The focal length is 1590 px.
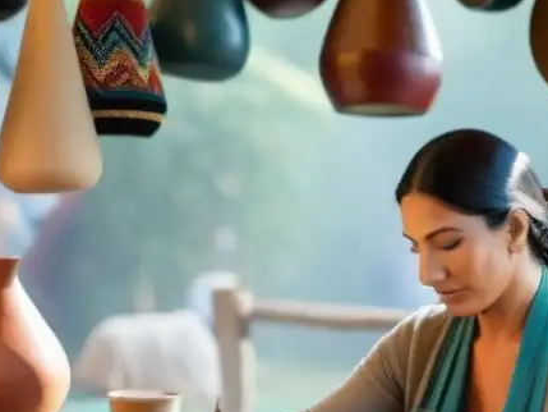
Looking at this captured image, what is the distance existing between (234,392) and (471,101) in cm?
800

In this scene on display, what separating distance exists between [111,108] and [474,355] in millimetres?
688

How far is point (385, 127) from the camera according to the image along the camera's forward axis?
1490 cm

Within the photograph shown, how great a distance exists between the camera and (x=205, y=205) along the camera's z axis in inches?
565

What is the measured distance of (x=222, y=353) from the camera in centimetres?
608

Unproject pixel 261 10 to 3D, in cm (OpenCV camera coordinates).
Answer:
(-3, -41, 334)

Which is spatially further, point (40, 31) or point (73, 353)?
point (73, 353)

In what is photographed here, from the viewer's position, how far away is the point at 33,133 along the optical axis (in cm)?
240

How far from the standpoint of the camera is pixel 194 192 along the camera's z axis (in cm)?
1429

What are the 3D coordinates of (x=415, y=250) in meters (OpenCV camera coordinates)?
(0.21, 0.07, 2.40)

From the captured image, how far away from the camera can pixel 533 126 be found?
1363 cm

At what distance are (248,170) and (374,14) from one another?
11577mm

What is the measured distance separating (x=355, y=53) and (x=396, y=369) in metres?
0.64

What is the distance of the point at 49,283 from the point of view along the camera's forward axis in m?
13.8

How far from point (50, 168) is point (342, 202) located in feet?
40.9

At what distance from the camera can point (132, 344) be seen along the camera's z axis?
40.9ft

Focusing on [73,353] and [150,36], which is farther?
[73,353]

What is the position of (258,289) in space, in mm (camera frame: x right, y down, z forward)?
(-141, 777, 14794)

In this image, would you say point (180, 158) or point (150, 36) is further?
point (180, 158)

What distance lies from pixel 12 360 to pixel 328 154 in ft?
40.5

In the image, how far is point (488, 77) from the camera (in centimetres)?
1381
